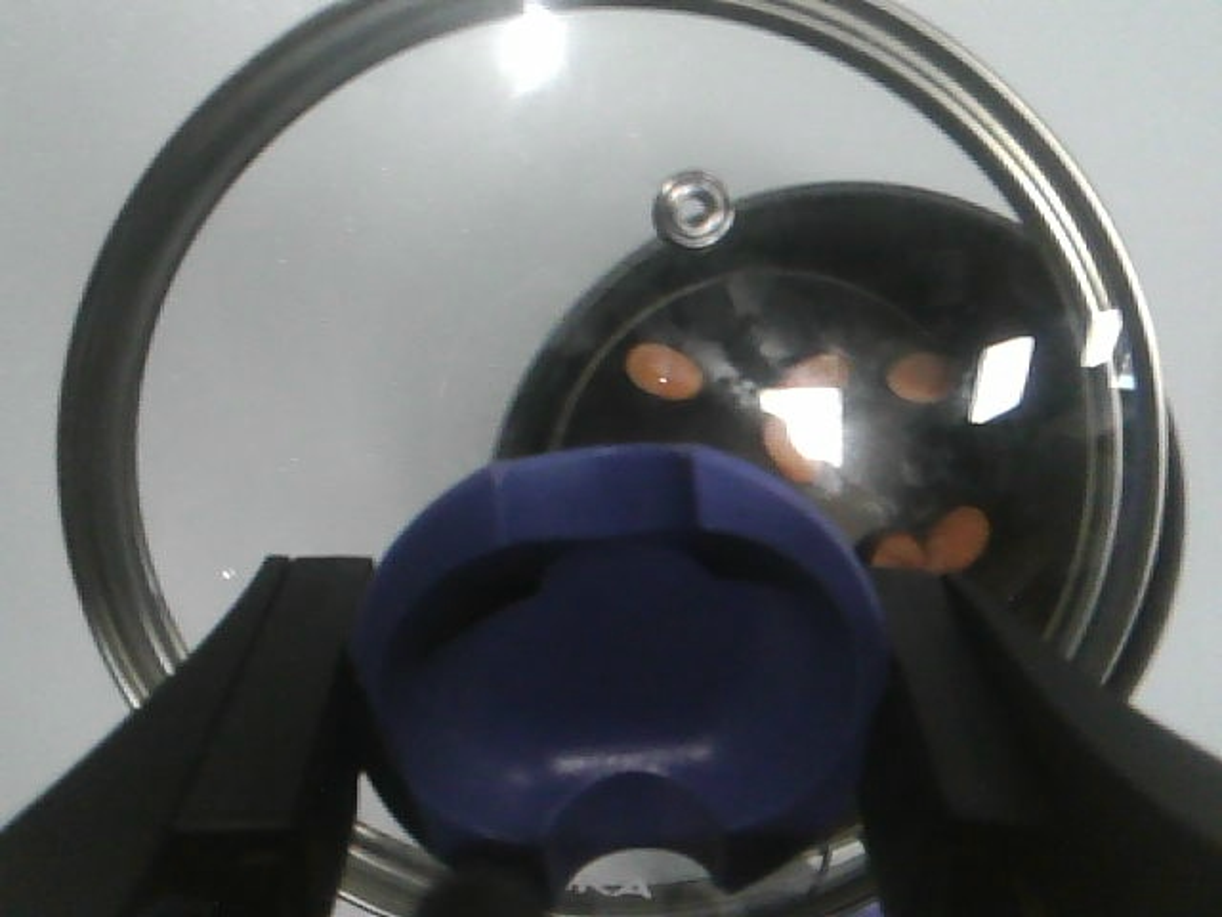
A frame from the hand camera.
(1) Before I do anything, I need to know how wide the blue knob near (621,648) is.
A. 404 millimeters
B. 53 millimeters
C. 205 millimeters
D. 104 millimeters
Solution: B. 53 millimeters
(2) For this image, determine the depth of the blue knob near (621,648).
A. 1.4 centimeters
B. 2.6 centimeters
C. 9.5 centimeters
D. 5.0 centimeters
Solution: C. 9.5 centimeters
